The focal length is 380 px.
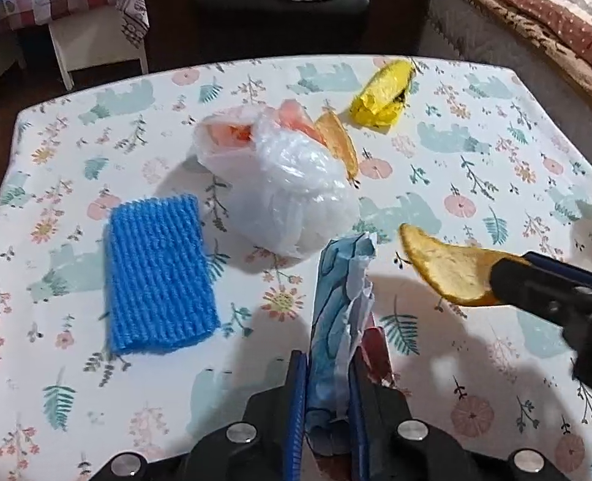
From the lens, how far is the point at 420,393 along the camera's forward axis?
15.7 cm

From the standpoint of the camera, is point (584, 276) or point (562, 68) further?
point (562, 68)

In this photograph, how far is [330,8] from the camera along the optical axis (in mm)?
992

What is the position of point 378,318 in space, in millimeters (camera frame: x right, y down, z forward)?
(41, 39, 182)

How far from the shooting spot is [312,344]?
11.3cm

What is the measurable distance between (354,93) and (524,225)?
0.18 meters

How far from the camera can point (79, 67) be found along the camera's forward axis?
3.959 feet

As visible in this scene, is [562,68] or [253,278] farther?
[562,68]

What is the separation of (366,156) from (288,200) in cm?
10.8

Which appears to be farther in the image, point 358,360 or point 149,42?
point 149,42

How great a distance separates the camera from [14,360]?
0.15 m

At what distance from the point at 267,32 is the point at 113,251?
1.10 m

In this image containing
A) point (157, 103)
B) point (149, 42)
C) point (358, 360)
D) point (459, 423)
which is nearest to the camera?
point (358, 360)

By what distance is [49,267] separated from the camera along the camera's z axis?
0.19m

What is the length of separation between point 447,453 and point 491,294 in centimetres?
10.4

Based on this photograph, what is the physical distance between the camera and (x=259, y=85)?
0.999 ft

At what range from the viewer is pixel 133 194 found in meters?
0.23

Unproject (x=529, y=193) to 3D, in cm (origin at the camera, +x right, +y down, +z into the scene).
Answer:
(17.7, -3.9, 24.8)

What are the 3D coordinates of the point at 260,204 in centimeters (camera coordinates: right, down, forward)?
(-1.7, -1.7, 17.5)

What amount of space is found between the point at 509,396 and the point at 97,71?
1.68m

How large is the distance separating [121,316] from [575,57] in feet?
2.51

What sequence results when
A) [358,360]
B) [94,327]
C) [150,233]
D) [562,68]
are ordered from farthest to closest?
1. [562,68]
2. [150,233]
3. [94,327]
4. [358,360]

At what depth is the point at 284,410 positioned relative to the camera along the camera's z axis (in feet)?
0.29
